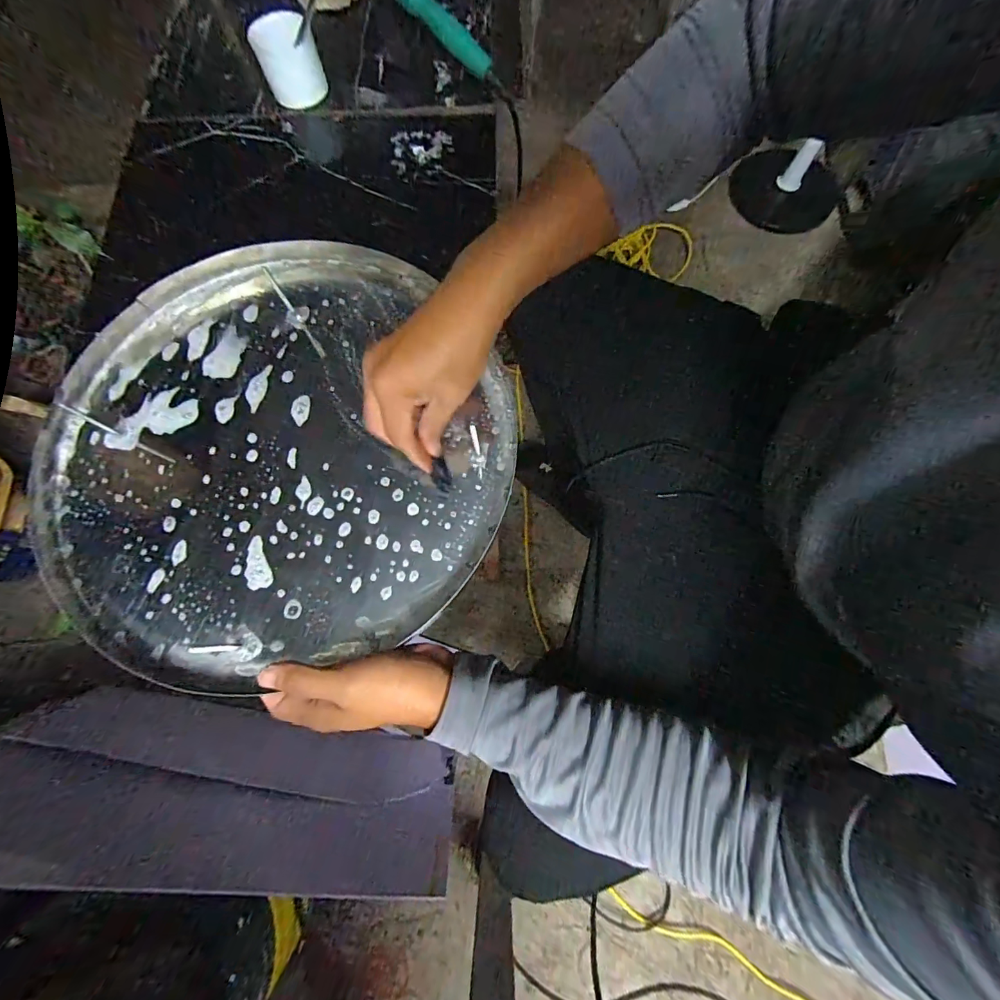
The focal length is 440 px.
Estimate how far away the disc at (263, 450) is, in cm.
39.1
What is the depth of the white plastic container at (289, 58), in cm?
47.1
